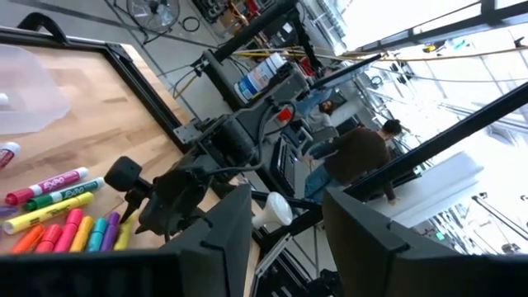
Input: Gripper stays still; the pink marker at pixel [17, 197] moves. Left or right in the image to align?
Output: right
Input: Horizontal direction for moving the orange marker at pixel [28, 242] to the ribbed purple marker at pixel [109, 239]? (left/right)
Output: right
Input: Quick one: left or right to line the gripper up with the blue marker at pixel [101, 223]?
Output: left
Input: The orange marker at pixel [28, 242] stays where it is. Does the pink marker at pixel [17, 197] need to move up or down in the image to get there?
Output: down
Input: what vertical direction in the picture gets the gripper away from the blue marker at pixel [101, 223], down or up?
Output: up
